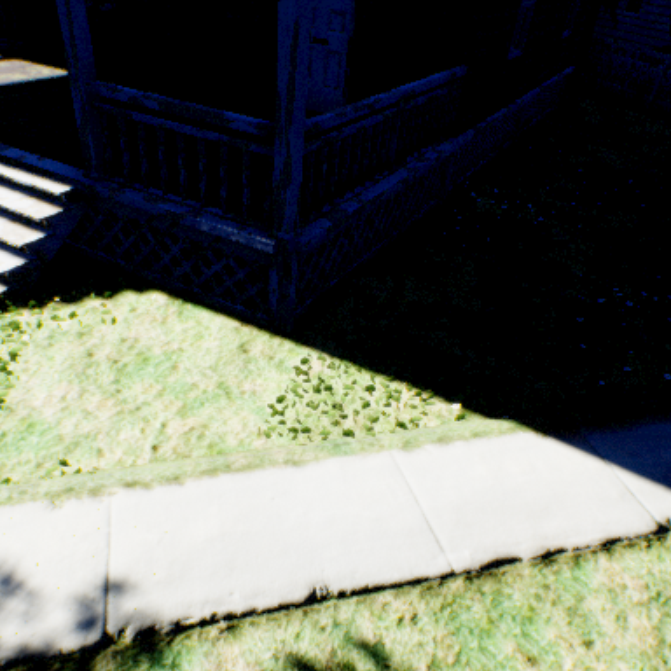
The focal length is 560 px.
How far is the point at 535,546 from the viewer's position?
3.95 m

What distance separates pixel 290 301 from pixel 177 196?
1.66 meters

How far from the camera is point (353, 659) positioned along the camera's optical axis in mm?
3111

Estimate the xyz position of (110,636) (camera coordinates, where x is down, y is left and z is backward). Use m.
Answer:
(1.78, 1.32, -3.07)

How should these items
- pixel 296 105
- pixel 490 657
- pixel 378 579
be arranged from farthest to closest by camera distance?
1. pixel 296 105
2. pixel 378 579
3. pixel 490 657

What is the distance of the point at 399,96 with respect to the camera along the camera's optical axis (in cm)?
688

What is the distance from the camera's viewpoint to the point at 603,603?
3.61 m

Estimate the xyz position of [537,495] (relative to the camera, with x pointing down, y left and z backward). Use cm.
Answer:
(128, -158, -437)

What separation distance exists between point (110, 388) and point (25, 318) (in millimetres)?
1604

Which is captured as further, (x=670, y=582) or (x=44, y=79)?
(x=44, y=79)

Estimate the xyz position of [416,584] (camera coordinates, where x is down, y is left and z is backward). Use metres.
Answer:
(1.66, -0.54, -3.58)

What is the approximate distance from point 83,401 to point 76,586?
196 centimetres

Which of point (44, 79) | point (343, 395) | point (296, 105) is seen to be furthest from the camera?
point (44, 79)

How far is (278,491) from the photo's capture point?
4119 millimetres

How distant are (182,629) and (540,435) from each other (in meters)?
3.39

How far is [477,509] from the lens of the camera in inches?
165

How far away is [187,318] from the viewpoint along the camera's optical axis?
6160mm

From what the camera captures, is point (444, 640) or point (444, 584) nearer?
point (444, 640)

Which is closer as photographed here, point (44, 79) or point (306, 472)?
point (306, 472)

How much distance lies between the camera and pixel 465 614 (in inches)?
135

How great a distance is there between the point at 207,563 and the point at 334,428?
1.74m

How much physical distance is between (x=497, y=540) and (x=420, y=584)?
0.73 meters

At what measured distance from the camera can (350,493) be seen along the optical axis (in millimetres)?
4179
